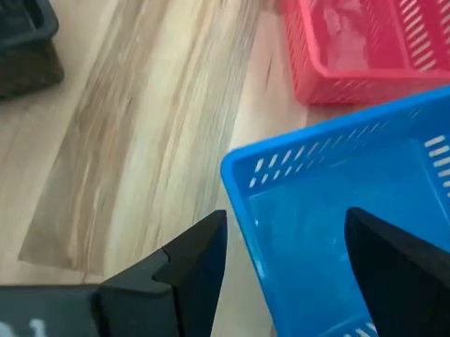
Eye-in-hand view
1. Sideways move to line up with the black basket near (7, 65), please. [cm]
left: 11.8 cm
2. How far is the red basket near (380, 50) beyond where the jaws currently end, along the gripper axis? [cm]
roughly 13.8 cm
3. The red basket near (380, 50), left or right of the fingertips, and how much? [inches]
right: 3.1 in
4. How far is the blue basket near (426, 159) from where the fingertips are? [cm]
roughly 14.0 cm
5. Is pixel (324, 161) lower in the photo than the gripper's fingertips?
no
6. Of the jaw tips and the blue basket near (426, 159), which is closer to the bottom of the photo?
the jaw tips
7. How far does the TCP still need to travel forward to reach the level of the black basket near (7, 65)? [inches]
roughly 1.6 in
